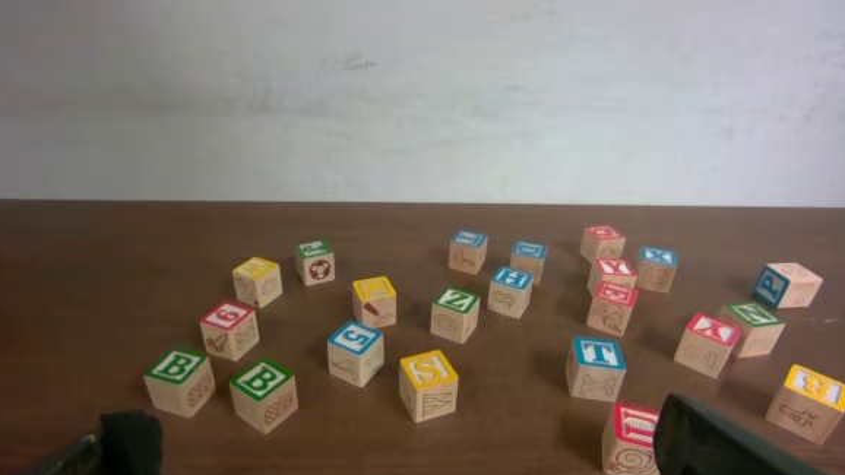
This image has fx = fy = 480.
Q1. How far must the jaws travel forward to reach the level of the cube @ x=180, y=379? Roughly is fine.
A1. 16 centimetres

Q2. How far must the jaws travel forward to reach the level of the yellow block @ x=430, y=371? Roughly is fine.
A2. 17 centimetres

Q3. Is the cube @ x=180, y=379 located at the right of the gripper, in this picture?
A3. No

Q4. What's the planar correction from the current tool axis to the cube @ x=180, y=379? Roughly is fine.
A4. 13 centimetres left and 12 centimetres down

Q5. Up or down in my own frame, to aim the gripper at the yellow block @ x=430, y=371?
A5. Down

